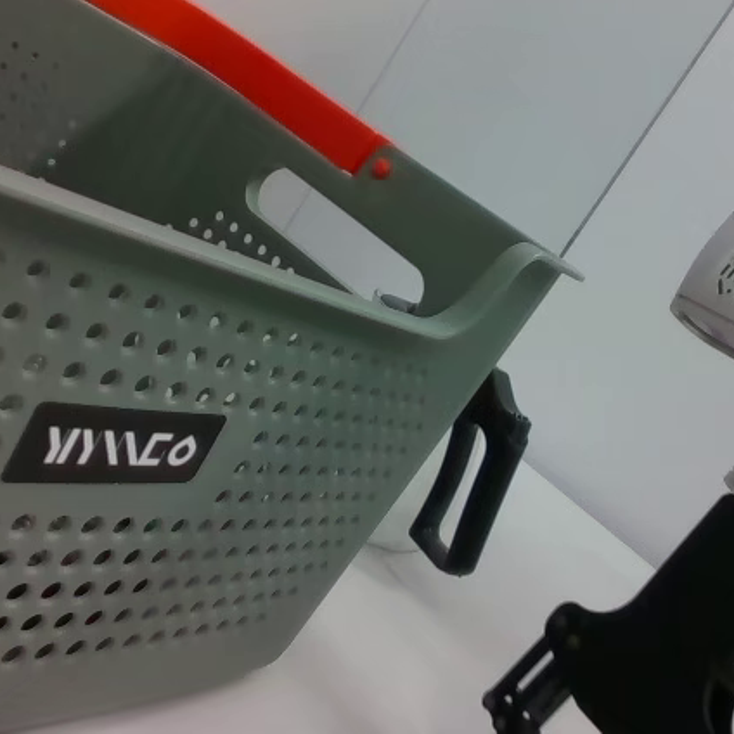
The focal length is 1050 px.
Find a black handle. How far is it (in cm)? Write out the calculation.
Pixel: (494, 414)
Opposite edges: (436, 564), (510, 387)
Apparent span = sqrt((510 - 436)^2 + (564 - 387)^2) = 192 px
Real span ≈ 10.1 cm
Depth = focal length * real span / apparent span = 1050 * 10.1 / 192 = 55.2 cm
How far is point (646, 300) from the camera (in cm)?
94.5
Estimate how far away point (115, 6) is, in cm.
46.6
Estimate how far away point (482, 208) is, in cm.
42.8
